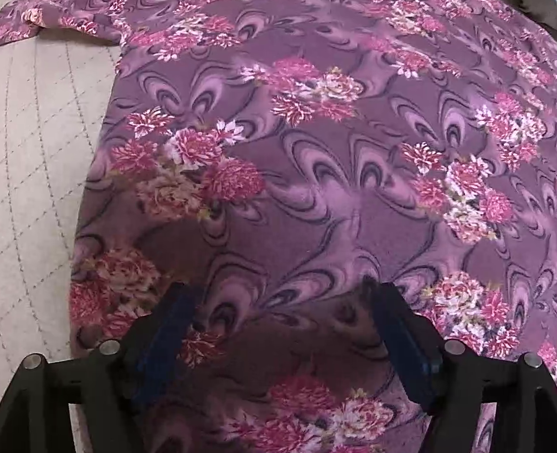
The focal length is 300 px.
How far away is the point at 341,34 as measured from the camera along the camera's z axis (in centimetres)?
15.8

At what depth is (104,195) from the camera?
0.387ft

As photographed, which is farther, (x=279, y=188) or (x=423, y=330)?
(x=279, y=188)

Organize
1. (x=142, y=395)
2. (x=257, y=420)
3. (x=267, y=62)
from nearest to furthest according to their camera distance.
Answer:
1. (x=142, y=395)
2. (x=257, y=420)
3. (x=267, y=62)

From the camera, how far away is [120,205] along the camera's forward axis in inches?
4.63

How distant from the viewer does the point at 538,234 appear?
11.9 cm

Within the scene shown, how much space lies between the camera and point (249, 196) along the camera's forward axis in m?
0.123

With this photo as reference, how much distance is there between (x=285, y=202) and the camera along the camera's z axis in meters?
0.120

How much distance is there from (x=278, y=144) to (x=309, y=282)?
0.200 ft

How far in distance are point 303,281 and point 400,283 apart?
0.039 metres

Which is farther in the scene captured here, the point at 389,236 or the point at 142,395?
the point at 389,236

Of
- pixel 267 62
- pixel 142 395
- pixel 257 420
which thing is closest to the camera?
pixel 142 395

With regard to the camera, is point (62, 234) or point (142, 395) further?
point (62, 234)

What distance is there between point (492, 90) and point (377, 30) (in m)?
0.093

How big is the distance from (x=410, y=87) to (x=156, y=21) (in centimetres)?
17.8

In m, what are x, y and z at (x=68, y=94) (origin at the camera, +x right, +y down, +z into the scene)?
(-0.141, -0.084, 0.146)

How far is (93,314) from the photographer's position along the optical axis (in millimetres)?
101

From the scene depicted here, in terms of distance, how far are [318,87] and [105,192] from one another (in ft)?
0.383

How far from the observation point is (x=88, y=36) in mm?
169

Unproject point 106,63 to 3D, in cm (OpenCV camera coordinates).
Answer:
(-11.9, -10.9, 15.6)

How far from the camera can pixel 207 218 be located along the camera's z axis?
4.70 inches

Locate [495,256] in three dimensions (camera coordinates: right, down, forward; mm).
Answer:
(104, 16, 114)

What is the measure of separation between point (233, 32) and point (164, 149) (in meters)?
0.092
